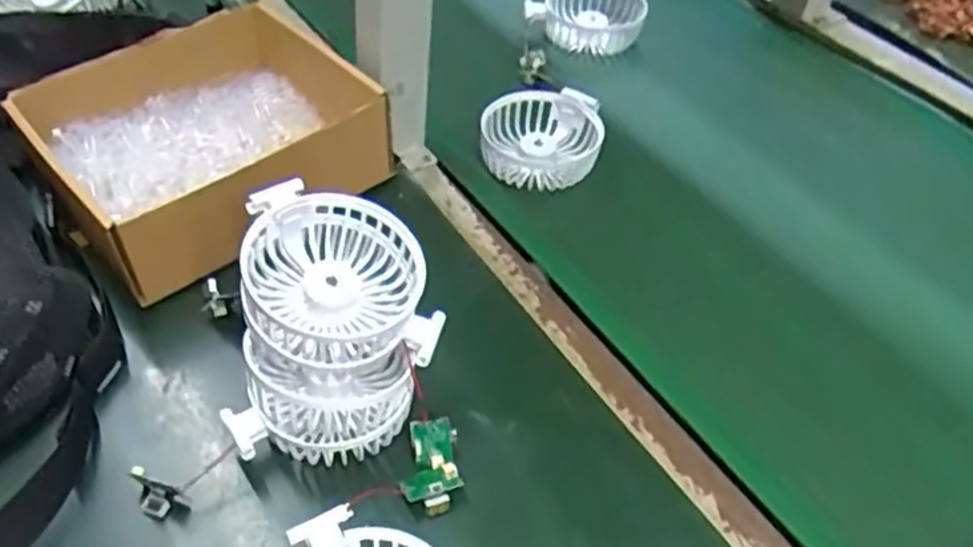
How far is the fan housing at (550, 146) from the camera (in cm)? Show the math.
Endpoints: (479, 139), (604, 139)
Physical span ≈ 9.5 cm
Span in the image = 604 − 479 = 125 px
Focal length ≈ 780 px
Depth = focal length × physical span / span in the image = 780 × 9.5 / 125 = 59.3 cm
